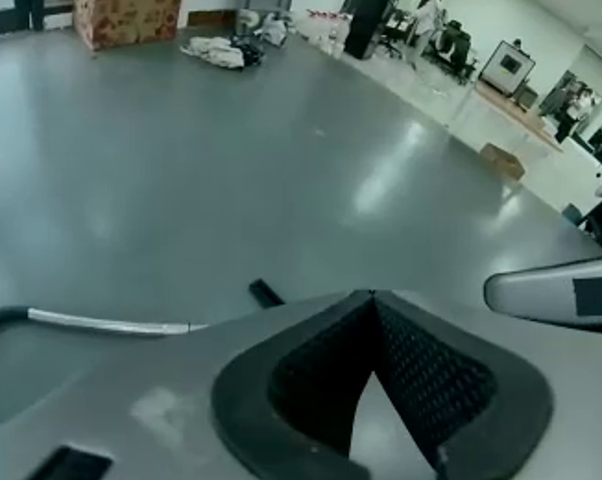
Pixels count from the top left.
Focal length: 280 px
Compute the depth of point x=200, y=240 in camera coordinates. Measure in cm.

approx. 93.2 centimetres

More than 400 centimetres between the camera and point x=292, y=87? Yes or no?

no

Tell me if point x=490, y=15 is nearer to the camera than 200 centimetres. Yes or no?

no

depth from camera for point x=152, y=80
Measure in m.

approx. 1.286 metres

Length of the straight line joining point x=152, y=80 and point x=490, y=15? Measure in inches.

approx. 276.0 inches

